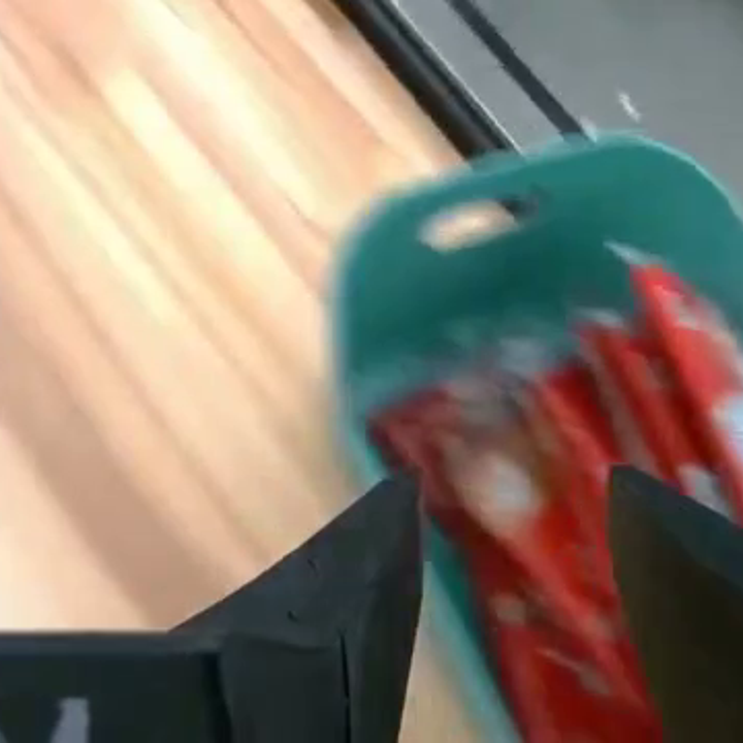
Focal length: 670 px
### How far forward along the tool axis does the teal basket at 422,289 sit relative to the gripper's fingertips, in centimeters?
21.0 cm

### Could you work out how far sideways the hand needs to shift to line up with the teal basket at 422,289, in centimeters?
left 3.1 cm

